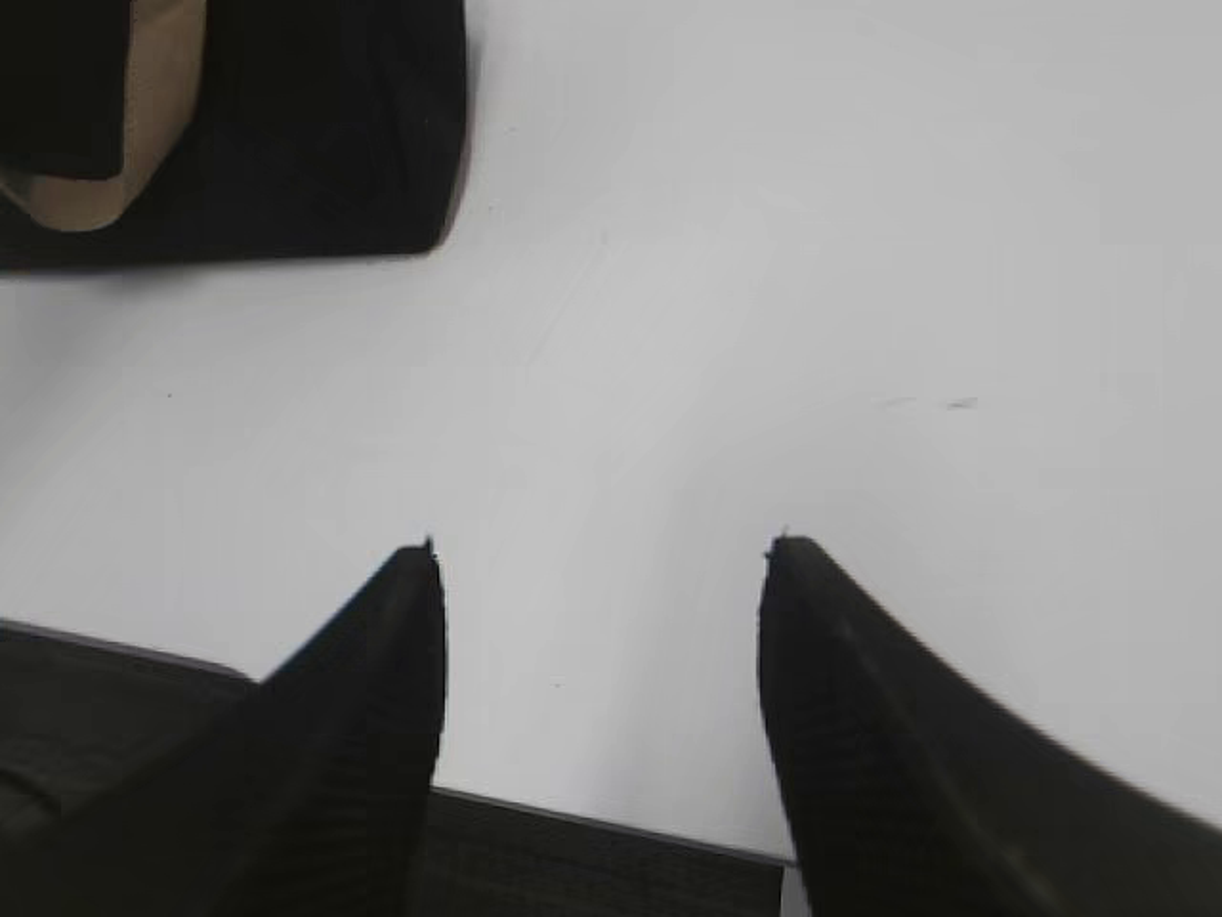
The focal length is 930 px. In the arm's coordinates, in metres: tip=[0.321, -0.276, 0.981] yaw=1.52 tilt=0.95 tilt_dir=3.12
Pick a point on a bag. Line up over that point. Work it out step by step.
Bag: at (287, 134)
Spot straight below the gripper: (624, 824)
Error right in the image ≈ -0.119 m
Error up in the image ≈ 0.234 m
Image right, in the arm's axes = (cos(yaw), sin(yaw)) = (cos(1.52), sin(1.52)) = (0.051, 0.999)
Image up, in the arm's axes = (-sin(yaw), cos(yaw)) = (-0.999, 0.051)
Move = error right * image right + error up * image up = -0.119 * (0.051, 0.999) + 0.234 * (-0.999, 0.051) = (-0.240, -0.107) m
Goal = tip + move = (0.321, -0.276) + (-0.240, -0.107) = (0.081, -0.383) m
Length of the move = sqrt((-0.240)^2 + (-0.107)^2) = 0.263 m
Lined up before the move (within 0.02 m)? 0.263 >= 0.02, so no
